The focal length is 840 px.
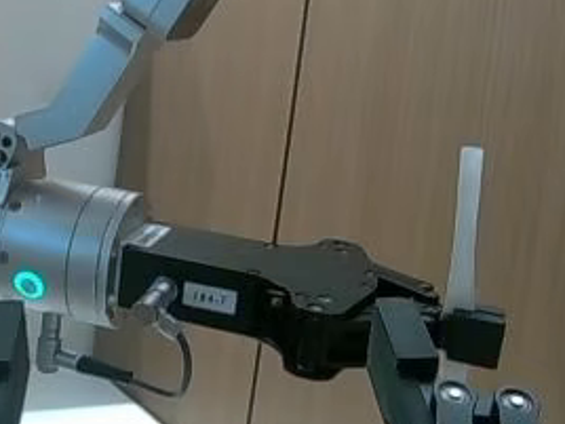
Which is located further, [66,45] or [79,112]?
[66,45]

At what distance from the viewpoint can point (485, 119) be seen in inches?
22.32

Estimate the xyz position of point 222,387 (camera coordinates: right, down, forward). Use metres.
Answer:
(-0.061, 0.170, 0.825)

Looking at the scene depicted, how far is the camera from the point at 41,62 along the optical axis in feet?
2.93

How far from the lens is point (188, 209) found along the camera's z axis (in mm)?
872

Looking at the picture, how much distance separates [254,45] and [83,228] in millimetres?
445

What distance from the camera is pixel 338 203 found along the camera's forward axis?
0.69 meters

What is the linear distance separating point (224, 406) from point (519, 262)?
1.234 feet

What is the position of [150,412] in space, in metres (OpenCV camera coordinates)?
(-0.148, 0.222, 0.930)

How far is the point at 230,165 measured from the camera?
0.81 meters

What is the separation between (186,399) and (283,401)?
156 mm

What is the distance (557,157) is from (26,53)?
23.02 inches

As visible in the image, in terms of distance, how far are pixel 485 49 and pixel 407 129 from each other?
0.279 feet

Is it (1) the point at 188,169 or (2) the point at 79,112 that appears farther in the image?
(1) the point at 188,169

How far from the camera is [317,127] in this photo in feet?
2.31

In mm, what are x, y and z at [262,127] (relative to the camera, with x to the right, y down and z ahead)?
(-20, -77, 765)

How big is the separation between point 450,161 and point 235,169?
0.26 meters

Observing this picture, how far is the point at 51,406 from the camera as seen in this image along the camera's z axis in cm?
88.0

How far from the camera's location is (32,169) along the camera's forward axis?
0.39m

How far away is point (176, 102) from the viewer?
2.918 feet
